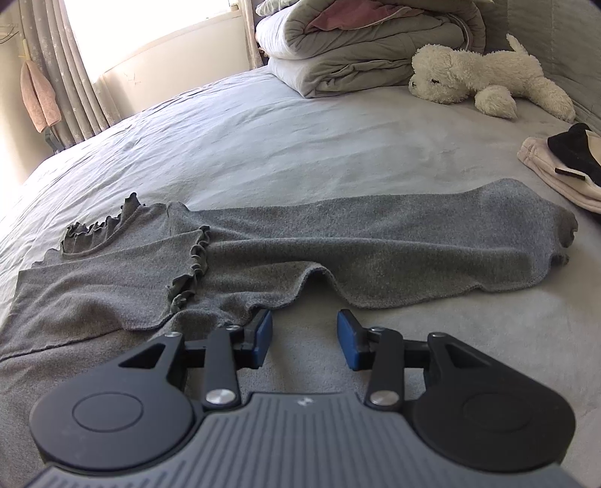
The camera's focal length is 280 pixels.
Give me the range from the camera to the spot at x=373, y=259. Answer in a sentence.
The camera sees the spot at x=373, y=259 at a depth of 17.1 centimeters.

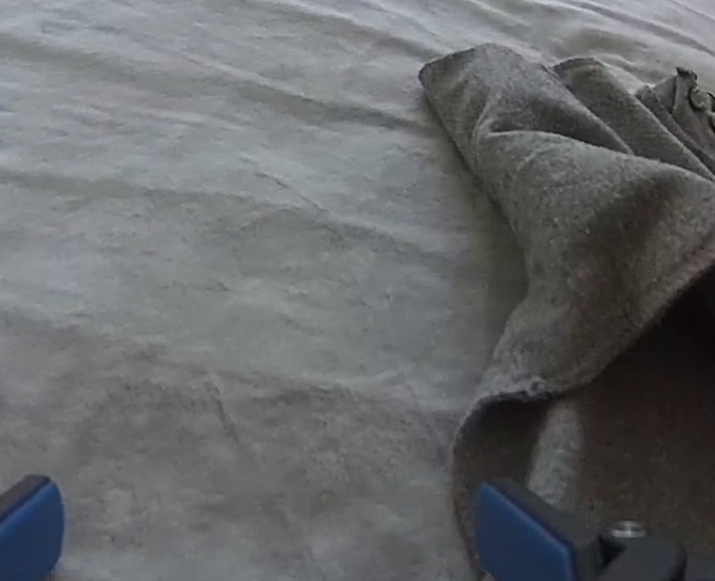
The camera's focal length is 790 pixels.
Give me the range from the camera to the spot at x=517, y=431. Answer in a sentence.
The camera sees the spot at x=517, y=431 at a depth of 19.1 centimeters.

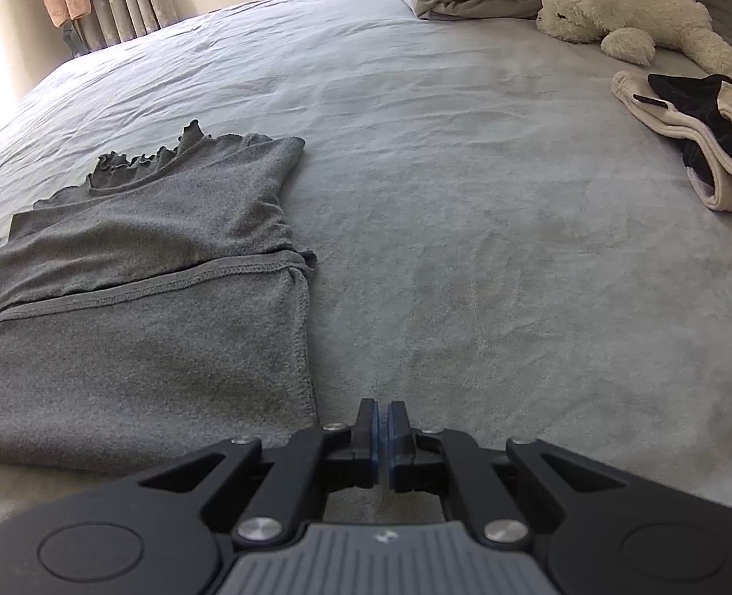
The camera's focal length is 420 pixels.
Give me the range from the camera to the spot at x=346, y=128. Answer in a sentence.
The camera sees the spot at x=346, y=128 at a depth of 34.4 centimeters.

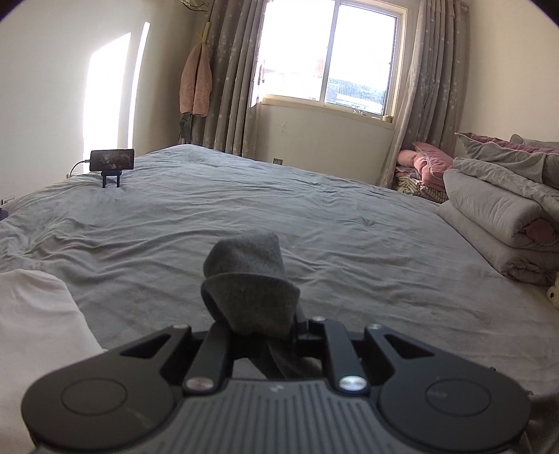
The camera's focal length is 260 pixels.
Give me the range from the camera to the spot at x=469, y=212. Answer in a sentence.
The camera sees the spot at x=469, y=212 at a depth of 78.6 centimeters.

